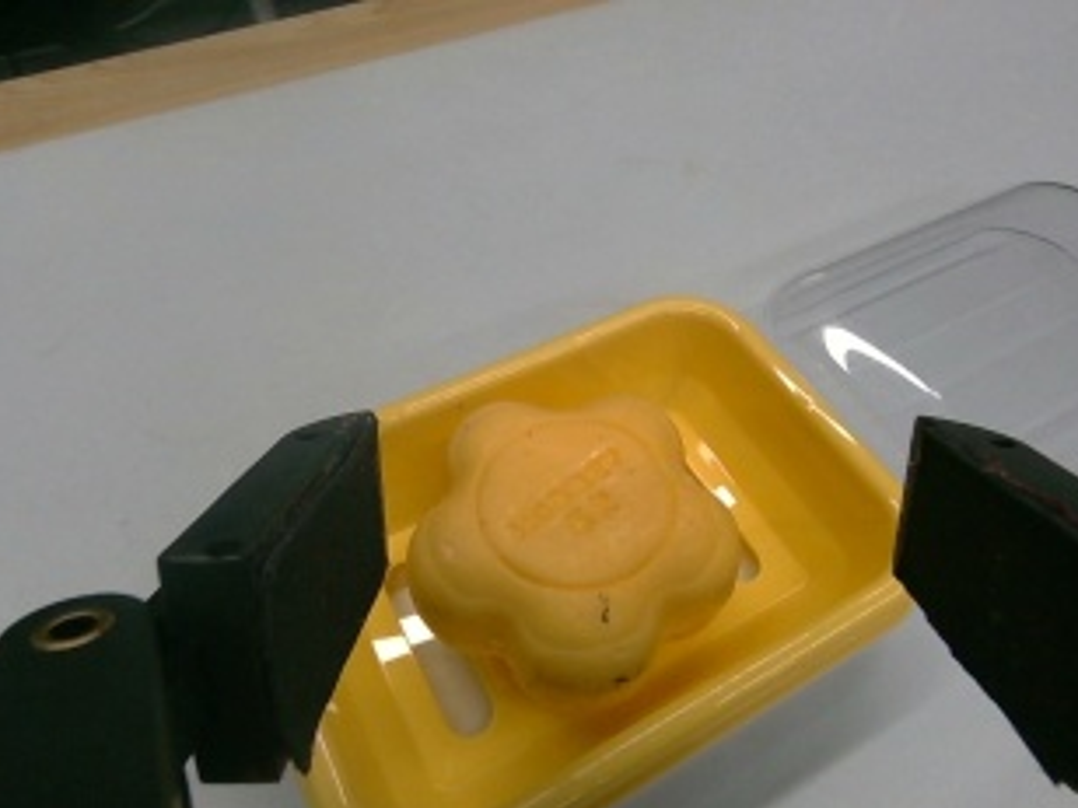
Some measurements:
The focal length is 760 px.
- If the two objects were slid sideways until they lined up along the camera's line of sight, which would be blocked from view, the lid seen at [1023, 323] or the yellow lumpy flower-shaped block seen at [575, 554]?
- the lid
- Which side edge of the image, left or right, would the lid reach if pushed sideways along the longest route out?
- left
- Numbering the items starting from the image's left edge, which gets number 1, the yellow lumpy flower-shaped block seen at [575, 554] or the lid?
- the yellow lumpy flower-shaped block
